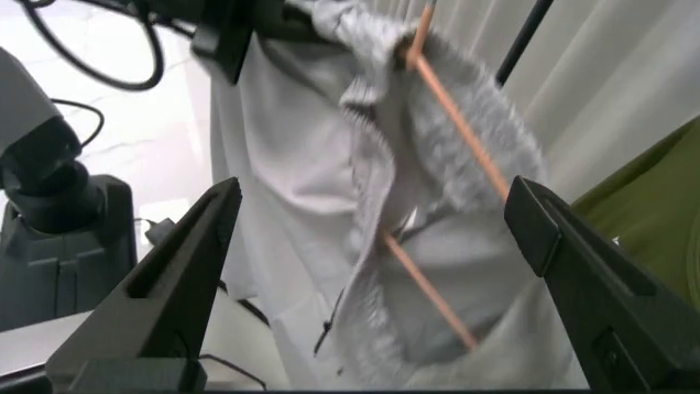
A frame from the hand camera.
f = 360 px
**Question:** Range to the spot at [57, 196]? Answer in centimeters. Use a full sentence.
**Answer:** Looking through the camera, the spot at [57, 196] is about 42.3 centimeters away.

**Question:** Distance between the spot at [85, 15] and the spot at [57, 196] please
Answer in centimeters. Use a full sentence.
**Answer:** In the real scene, the spot at [85, 15] and the spot at [57, 196] are separated by 208.2 centimeters, point to point.

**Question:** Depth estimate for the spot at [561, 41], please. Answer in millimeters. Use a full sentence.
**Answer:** From the lens, the spot at [561, 41] is about 1116 millimeters away.

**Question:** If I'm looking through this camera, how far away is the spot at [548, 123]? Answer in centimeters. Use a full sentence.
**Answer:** The spot at [548, 123] lies at roughly 124.0 centimeters from the camera.

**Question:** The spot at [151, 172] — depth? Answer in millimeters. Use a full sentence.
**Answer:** The spot at [151, 172] appears at a camera distance of 1388 millimeters.

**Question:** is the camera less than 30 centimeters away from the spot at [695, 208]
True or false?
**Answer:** False

